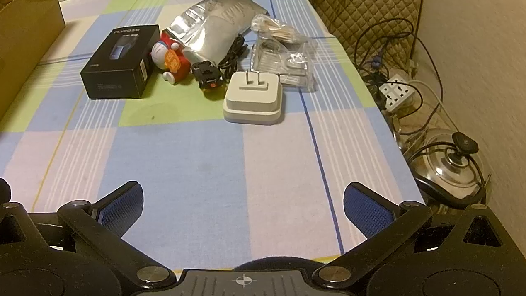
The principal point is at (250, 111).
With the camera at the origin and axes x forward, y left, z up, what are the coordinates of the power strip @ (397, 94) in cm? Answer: 75.0, -40.5, 4.4
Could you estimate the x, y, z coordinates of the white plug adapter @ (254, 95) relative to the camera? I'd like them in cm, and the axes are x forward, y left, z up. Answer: 33.4, -1.1, 1.6
